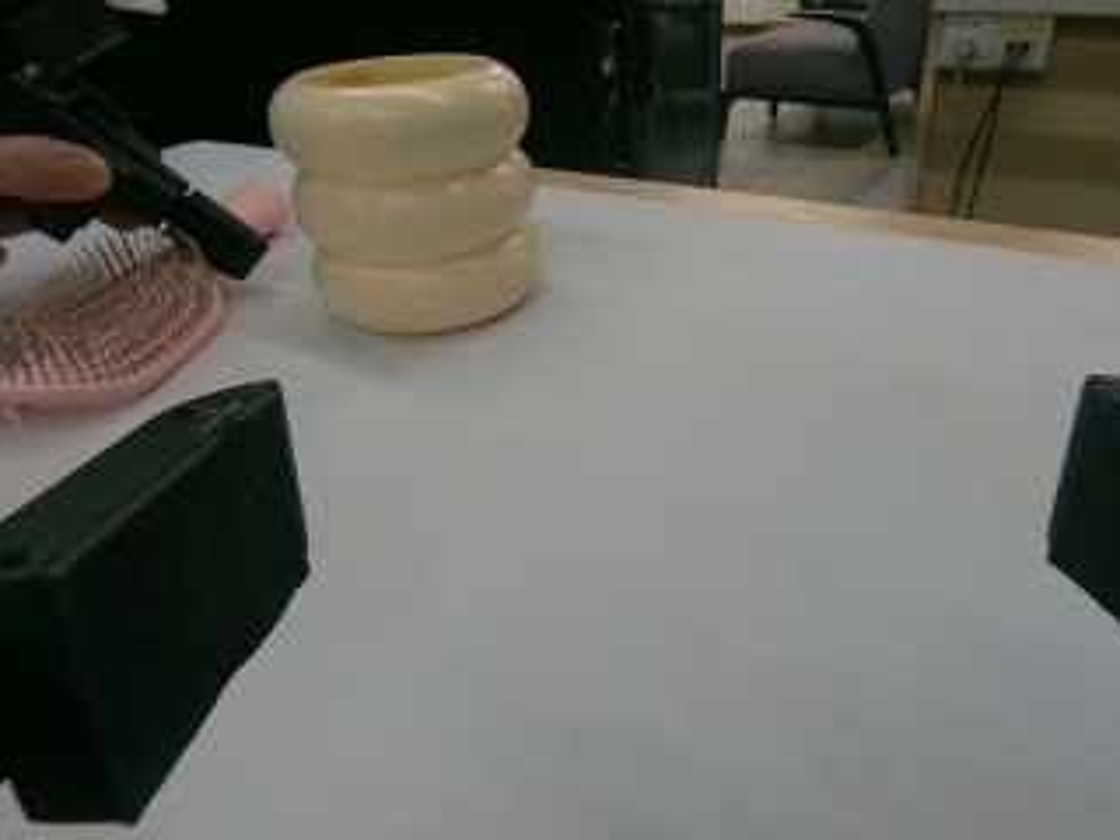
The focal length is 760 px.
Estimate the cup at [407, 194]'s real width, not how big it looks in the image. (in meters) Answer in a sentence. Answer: The span of the cup at [407, 194] from edge to edge is 0.096 m.
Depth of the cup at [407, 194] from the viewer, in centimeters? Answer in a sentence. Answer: The camera sees the cup at [407, 194] at a depth of 29.4 cm.
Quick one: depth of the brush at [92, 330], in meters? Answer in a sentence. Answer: The camera sees the brush at [92, 330] at a depth of 0.314 m.
